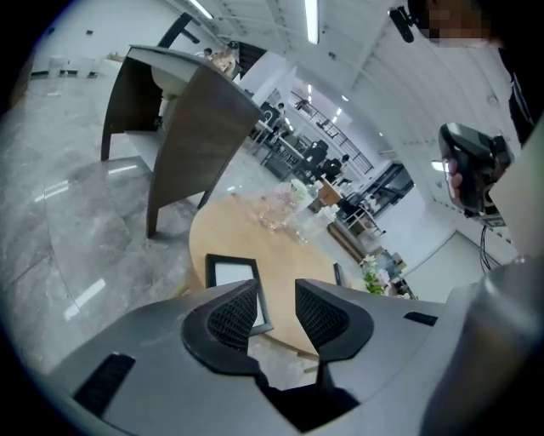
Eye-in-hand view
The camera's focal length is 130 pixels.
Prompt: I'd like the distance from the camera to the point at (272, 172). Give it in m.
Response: 3.083

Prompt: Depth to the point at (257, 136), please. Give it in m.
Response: 2.768

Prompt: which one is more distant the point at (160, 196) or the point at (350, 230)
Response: point at (350, 230)

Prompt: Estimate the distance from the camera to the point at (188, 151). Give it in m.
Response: 0.376

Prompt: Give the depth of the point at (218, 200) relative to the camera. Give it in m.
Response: 0.363

